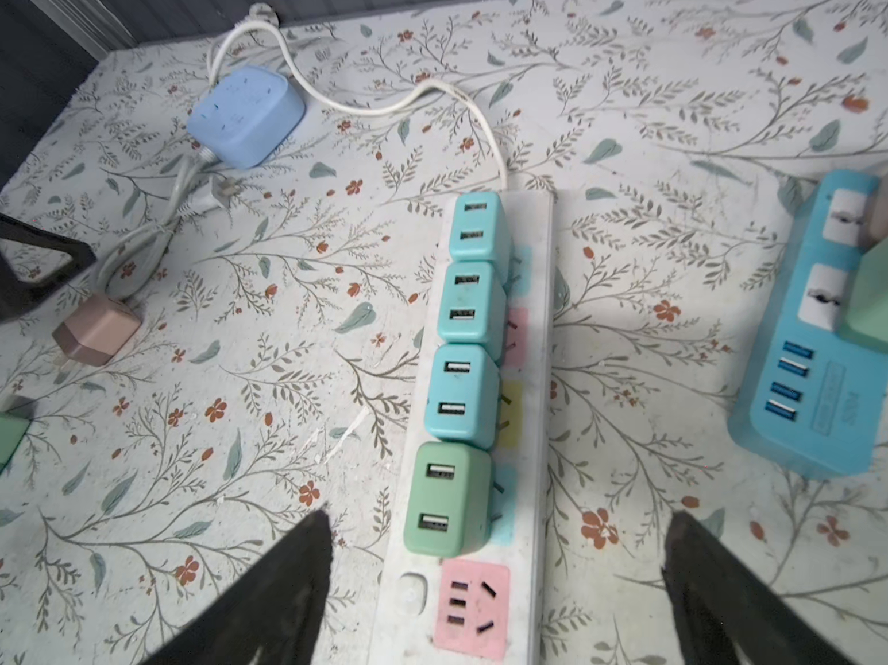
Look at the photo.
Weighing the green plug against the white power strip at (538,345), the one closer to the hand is the green plug.
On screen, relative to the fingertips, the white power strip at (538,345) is higher.
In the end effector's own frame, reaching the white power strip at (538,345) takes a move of 25 millimetres right, 29 millimetres down and 128 millimetres forward.
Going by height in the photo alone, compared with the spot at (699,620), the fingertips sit higher.
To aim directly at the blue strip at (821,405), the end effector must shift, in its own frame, down.
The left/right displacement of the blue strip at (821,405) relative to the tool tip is 153 millimetres right.
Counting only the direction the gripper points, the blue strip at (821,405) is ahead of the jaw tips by 79 millimetres.
